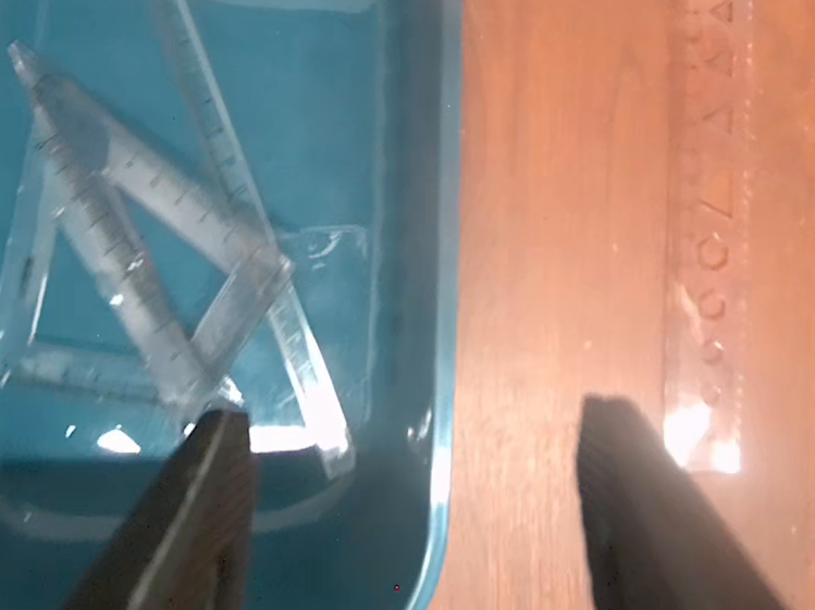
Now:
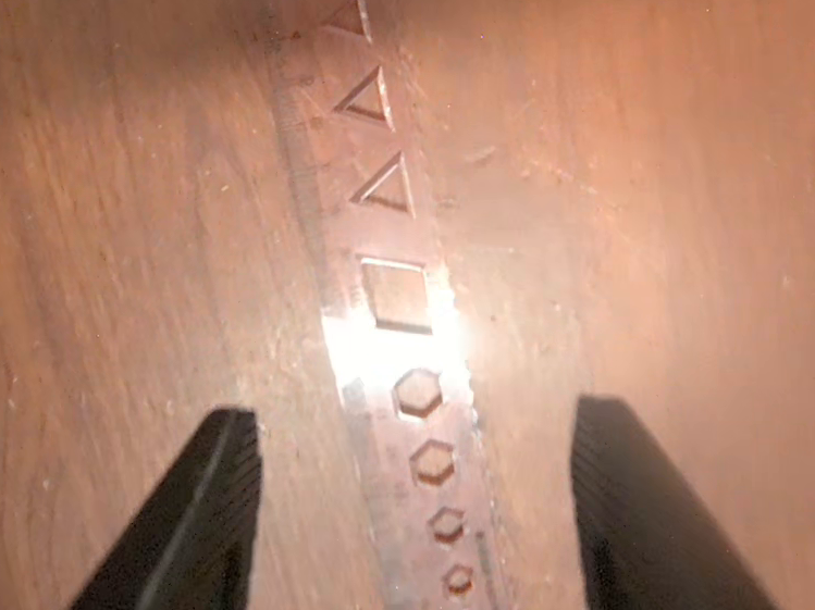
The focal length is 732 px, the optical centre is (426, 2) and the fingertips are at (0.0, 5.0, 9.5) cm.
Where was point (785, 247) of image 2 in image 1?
out of view
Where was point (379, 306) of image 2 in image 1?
[703, 191]
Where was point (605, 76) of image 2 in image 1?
out of view
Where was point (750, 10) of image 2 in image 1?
out of view
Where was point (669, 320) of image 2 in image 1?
out of view
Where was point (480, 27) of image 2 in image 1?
[791, 39]
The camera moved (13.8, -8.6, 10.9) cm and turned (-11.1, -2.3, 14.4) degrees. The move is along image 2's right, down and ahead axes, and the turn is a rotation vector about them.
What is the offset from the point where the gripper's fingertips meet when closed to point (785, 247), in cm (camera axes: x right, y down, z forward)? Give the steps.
Match in image 1: out of view, so can't triangulate
Depth ≈ 18.4 cm
Right of the camera ≈ 9.0 cm
Down from the camera ≈ 5.8 cm
Offset = (right, down, depth) - fingertips = (9.0, 5.8, 18.4) - (0.0, 5.0, 9.5) = (9.0, 0.8, 8.9) cm
Would closing now pinch that exact spot? no
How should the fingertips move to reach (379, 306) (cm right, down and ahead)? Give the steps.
Match in image 1: (703, 191)
Lens distortion: small
Corrected for the turn = (703, 191) rotated by (11.1, 2.3, -14.4) degrees = (751, -29)
Shift in x = 751 - 379 = 372 px
Pixels from centre = 751 - 426 = 325 px
Depth = (focal length · move right - pixels from centre · move ahead) / shift = (732 · 13.8 - 325 · 10.9) / 372 = (10101.6 - 3542.5) / 372 = 6559.1 / 372 = 17.6 cm
Right of the camera ≈ -1.1 cm
Down from the camera ≈ 6.9 cm
Offset = (right, down, depth) - fingertips = (-1.1, 6.9, 17.6) - (0.0, 5.0, 9.5) = (-1.1, 1.9, 8.1) cm
Would closing now pinch that exact spot? no
